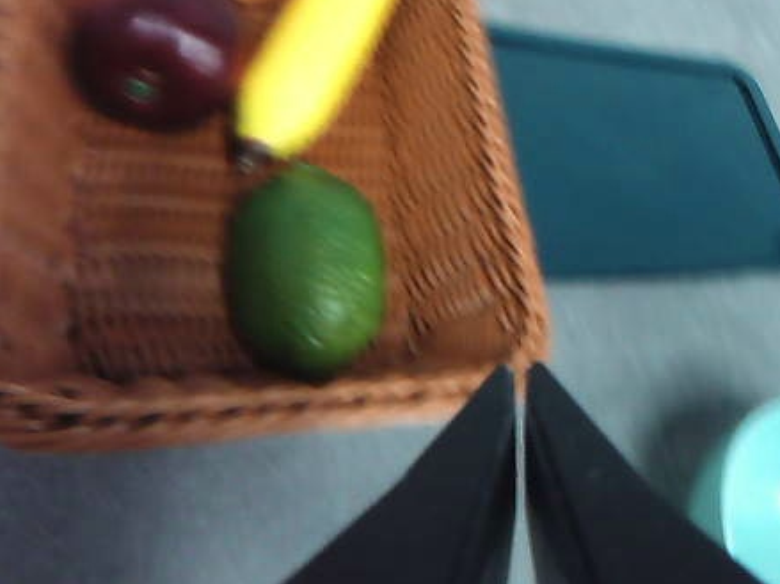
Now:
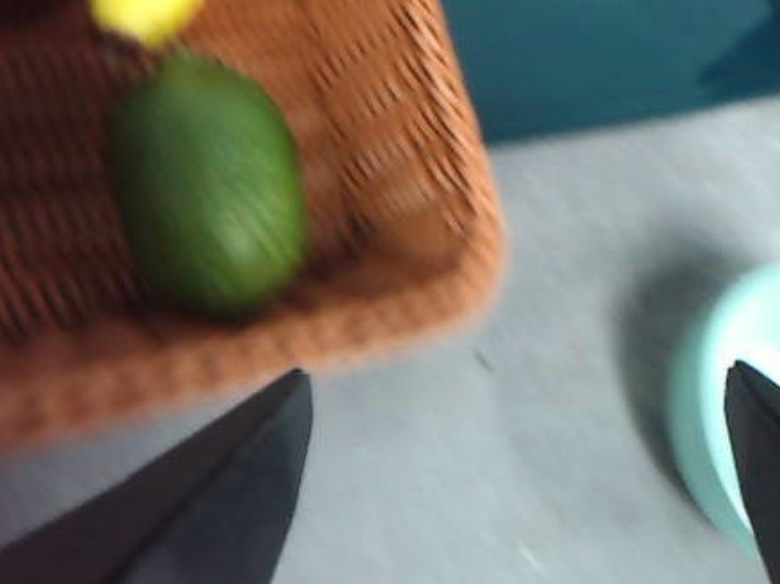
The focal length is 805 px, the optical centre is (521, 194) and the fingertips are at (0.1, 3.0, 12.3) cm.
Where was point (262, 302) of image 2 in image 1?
[341, 365]
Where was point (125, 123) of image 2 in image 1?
[250, 213]
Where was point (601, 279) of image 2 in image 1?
[627, 409]
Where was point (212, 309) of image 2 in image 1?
[297, 364]
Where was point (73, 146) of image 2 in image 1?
[196, 235]
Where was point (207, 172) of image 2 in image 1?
[316, 249]
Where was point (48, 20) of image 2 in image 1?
[193, 139]
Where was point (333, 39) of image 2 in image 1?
[416, 175]
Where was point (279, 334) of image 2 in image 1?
[351, 390]
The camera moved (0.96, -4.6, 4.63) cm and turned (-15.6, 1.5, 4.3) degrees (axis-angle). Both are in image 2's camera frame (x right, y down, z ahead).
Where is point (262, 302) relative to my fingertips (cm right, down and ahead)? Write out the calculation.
Match in image 1: (341, 365)
Lens distortion: small
Without the rotation = (341, 365) rotated by (15.6, -1.5, -4.3) degrees = (328, 157)
Shift in y = 157 - 302 = -145 px
Pixels from centre = 157 - 194 = -37 px
Depth = (focal length * move down - pixels from centre * move ahead) / shift = (805 * (-4.6) - (-37) * 4.63) / (-145) = (-3703 - (-171.31)) / (-145) = -3531.69 / (-145) = 24.4 cm
Right of the camera = (x - centre x) * depth / focal length = (262 - 521) * 24.4 / 805 = -7.9 cm
Down from the camera = (y - centre y) * depth / focal length = (302 - 194) * 24.4 / 805 = 3.3 cm
From the fingertips = (right, down, depth) - fingertips = (-7.9, 3.3, 24.4) - (0.1, 3.0, 12.3) = (-8.0, 0.3, 12.1) cm
If I closed now, would that point be between the fingertips? no
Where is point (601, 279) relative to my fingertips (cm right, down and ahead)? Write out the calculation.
Match in image 1: (627, 409)
Lens distortion: small
Without the rotation = (627, 409) rotated by (15.6, -1.5, -4.3) degrees = (610, 177)
Shift in y = 177 - 279 = -102 px
Pixels from centre = 177 - 194 = -17 px
Depth = (focal length * move down - pixels from centre * move ahead) / shift = (805 * (-4.6) - (-17) * 4.63) / (-102) = (-3703 - (-78.71)) / (-102) = -3624.29 / (-102) = 35.5 cm
Right of the camera = (x - centre x) * depth / focal length = (601 - 521) * 35.5 / 805 = 3.5 cm
Down from the camera = (y - centre y) * depth / focal length = (279 - 194) * 35.5 / 805 = 3.7 cm
From the fingertips = (right, down, depth) - fingertips = (3.5, 3.7, 35.5) - (0.1, 3.0, 12.3) = (3.4, 0.7, 23.2) cm
If I closed now, would that point be between the fingertips? no
